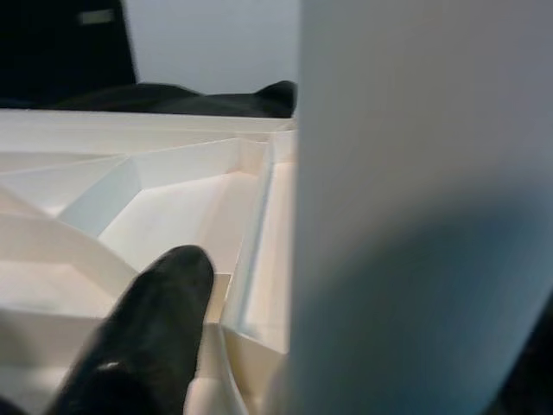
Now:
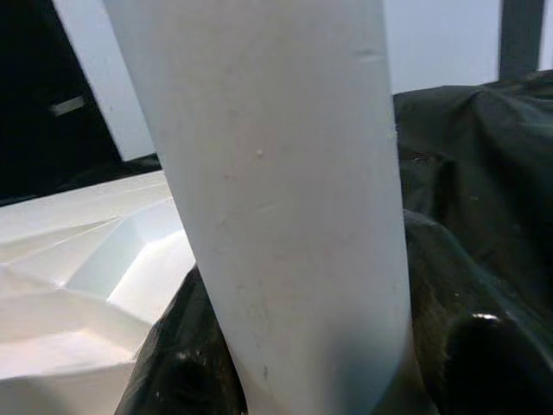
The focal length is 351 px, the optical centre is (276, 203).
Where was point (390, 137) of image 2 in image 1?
moved
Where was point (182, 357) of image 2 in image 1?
on the gripper
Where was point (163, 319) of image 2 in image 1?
on the gripper
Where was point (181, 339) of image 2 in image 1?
on the gripper
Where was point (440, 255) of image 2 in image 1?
on the gripper
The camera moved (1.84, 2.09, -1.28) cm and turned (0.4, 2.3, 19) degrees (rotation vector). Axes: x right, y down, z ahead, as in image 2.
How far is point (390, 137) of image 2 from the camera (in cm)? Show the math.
In image 1: it moved, so can't triangulate
Depth by eye ≈ 5.5 cm
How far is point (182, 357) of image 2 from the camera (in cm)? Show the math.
In image 1: it moves with the camera, so can't triangulate
Depth by eye ≈ 5.5 cm
